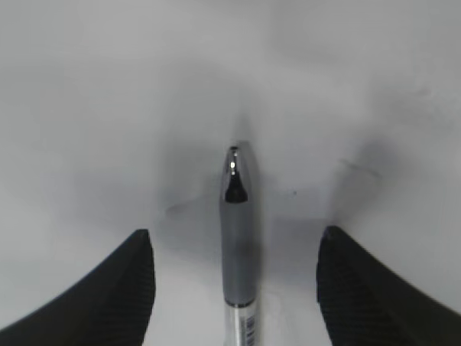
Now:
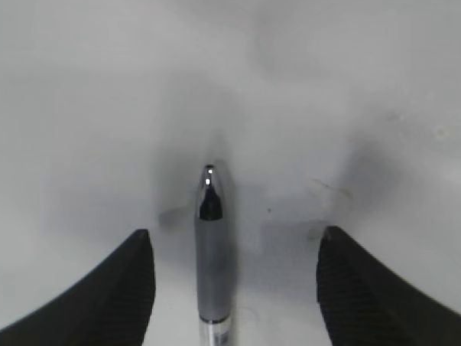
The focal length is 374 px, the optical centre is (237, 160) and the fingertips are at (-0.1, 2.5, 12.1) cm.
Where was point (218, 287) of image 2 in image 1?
[243, 270]
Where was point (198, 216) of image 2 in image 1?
[223, 198]
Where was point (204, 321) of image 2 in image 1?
[229, 304]
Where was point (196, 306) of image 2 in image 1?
[221, 289]
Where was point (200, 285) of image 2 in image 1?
[225, 268]
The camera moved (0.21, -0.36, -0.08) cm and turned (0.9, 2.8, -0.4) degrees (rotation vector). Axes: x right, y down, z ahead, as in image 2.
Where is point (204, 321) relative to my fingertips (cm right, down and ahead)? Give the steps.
In image 1: (229, 304)
Lens distortion: small, but the shift is too small to rely on once the turn is undone
Depth: about 13.5 cm
Right of the camera = (x - centre x) * depth / focal length = (204 - 237) * 13.5 / 374 = -1.2 cm
Down from the camera = (y - centre y) * depth / focal length = (321 - 160) * 13.5 / 374 = 5.8 cm
From the fingertips = (right, down, depth) - fingertips = (-1.2, 5.8, 13.5) - (-0.1, 2.5, 12.1) = (-1.1, 3.3, 1.4) cm
Would the fingertips close on that exact spot? no
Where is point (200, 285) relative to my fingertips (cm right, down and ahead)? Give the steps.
In image 1: (225, 268)
Lens distortion: small
Without the rotation = (225, 268) rotated by (-0.9, -2.8, 0.4) degrees = (206, 275)
Shift in y = 275 - 285 = -10 px
Pixels from centre = 275 - 160 = 115 px
Depth = (focal length * move down - pixels from centre * move ahead) / shift = (374 * (-0.36) - 115 * (-0.08)) / (-10) = (-134.64 - (-9.2)) / (-10) = -125.44 / (-10) = 12.5 cm
Right of the camera = (x - centre x) * depth / focal length = (200 - 237) * 12.5 / 374 = -1.2 cm
Down from the camera = (y - centre y) * depth / focal length = (285 - 160) * 12.5 / 374 = 4.2 cm
From the fingertips = (right, down, depth) - fingertips = (-1.2, 4.2, 12.5) - (-0.1, 2.5, 12.1) = (-1.1, 1.7, 0.4) cm
Would the fingertips close on that exact spot? maybe
